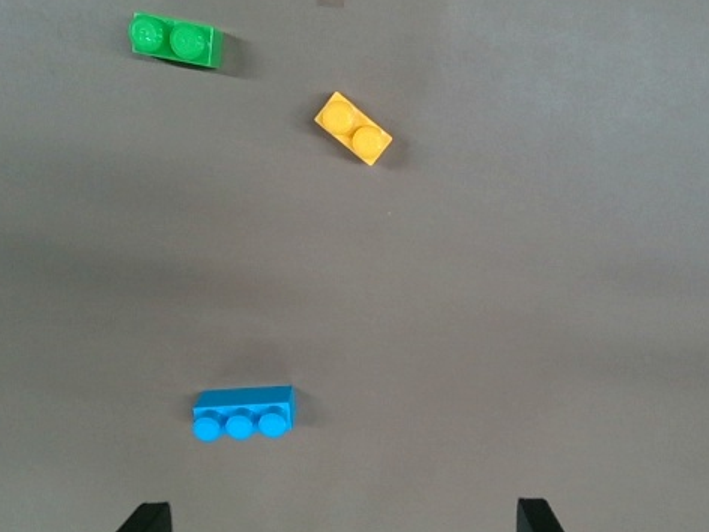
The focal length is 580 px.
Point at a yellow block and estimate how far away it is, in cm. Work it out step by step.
Pixel: (352, 126)
Endpoints: (325, 105), (382, 152)
Span in pixels = √((382 - 325)² + (152 - 105)²) = 74 px
Physical span ≈ 6.0 cm
Distance = focal length × physical span / span in pixels = 580 × 6.0 / 74 = 47.0 cm
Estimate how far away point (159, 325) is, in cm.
58.5
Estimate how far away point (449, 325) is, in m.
0.599
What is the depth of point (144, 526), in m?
0.134
